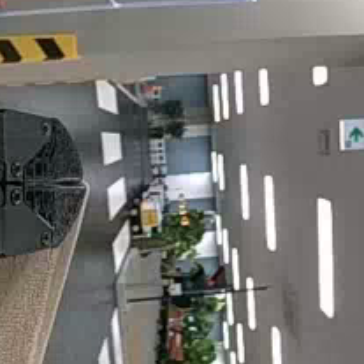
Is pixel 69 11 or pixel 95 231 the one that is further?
pixel 95 231

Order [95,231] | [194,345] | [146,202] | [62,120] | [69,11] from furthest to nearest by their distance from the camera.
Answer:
[194,345]
[146,202]
[95,231]
[62,120]
[69,11]

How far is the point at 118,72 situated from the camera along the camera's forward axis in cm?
224.7

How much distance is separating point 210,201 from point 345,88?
10.372 m

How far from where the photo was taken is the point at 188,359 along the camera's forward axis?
10.218 metres

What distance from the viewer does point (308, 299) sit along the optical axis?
4682 mm

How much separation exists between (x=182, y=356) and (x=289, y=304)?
5906mm

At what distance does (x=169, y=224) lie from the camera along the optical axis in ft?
31.344

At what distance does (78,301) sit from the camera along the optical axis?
4288 mm

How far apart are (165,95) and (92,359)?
10257 millimetres

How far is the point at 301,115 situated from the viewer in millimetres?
4413

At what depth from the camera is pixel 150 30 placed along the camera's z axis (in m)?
1.711

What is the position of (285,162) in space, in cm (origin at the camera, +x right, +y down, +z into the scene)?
(146.1, -27.2, 525.2)

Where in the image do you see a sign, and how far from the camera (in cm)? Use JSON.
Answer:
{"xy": [356, 134], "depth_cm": 269.0}

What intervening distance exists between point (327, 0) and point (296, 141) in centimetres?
312.6

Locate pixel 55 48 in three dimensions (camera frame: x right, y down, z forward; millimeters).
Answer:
(-557, -593, 1731)

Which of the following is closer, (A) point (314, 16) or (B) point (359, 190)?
(A) point (314, 16)

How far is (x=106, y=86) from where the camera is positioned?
23.223 ft
